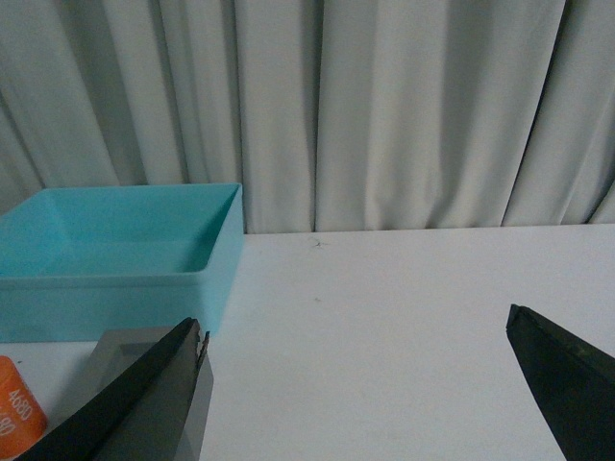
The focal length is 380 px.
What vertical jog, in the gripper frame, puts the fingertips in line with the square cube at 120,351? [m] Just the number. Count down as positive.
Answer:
0.196
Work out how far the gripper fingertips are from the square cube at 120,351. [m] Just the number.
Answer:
0.316
